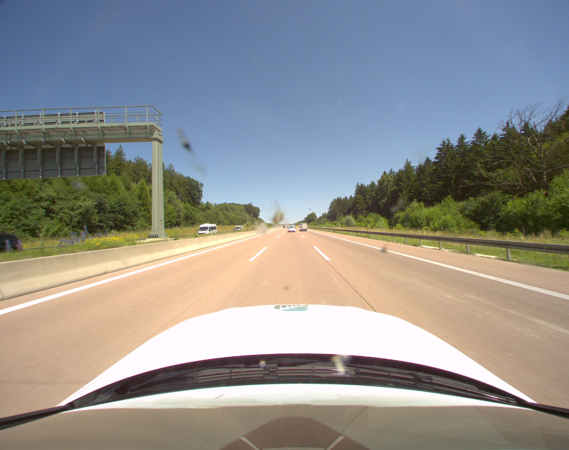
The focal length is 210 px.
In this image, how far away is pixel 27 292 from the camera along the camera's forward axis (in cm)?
516

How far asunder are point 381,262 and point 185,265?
7805mm

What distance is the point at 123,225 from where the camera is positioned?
43.6 metres

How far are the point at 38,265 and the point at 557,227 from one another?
38.1 m

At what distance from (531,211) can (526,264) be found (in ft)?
94.4

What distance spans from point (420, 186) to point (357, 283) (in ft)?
287

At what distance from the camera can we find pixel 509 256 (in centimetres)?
918

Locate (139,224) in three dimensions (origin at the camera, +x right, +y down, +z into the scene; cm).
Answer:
(-3416, 24, 4877)

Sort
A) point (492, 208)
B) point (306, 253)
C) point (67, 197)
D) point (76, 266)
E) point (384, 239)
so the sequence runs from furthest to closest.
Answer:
point (492, 208) → point (67, 197) → point (384, 239) → point (306, 253) → point (76, 266)

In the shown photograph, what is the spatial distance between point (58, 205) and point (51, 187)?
4.70 meters

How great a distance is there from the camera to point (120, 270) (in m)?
7.76

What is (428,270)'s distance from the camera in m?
6.82

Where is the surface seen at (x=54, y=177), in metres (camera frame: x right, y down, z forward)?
(-14.63, -2.84, 13.33)

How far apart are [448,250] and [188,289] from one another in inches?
533

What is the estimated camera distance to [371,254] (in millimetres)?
10670

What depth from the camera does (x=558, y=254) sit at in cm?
864

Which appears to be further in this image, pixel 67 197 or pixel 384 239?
pixel 67 197

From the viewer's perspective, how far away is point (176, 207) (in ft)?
213

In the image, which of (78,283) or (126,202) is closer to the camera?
(78,283)

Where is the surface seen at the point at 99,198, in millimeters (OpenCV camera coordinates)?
(-34928, -4652, 39391)

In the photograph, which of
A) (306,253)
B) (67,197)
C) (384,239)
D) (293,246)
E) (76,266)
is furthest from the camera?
(67,197)

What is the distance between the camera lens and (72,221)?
3489 centimetres

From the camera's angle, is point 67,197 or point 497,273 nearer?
point 497,273
